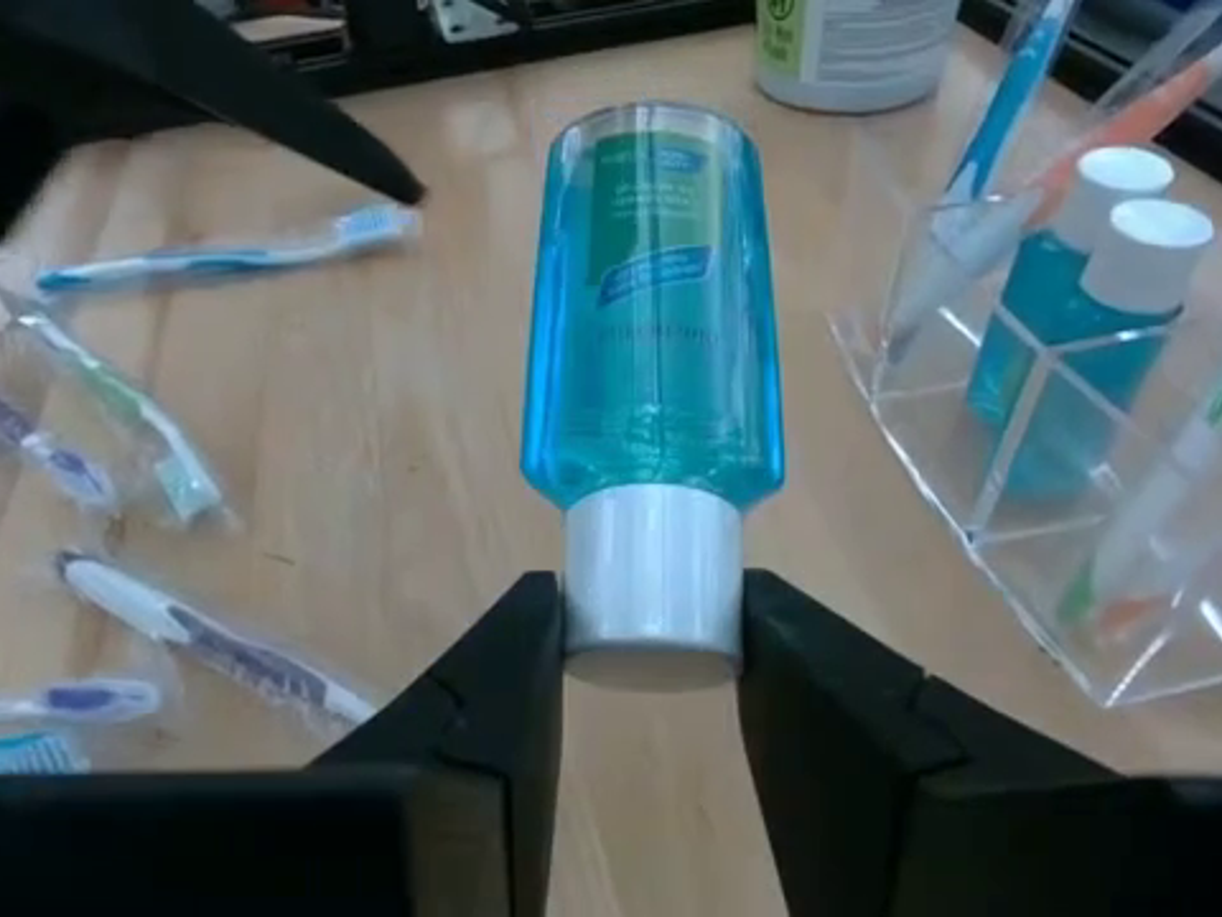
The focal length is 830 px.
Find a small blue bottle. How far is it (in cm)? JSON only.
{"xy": [653, 454], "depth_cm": 10.1}
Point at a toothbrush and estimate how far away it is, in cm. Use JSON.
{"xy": [375, 227], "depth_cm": 39.7}
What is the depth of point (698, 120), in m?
0.13
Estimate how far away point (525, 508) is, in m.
0.28
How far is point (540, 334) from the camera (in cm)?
11.8
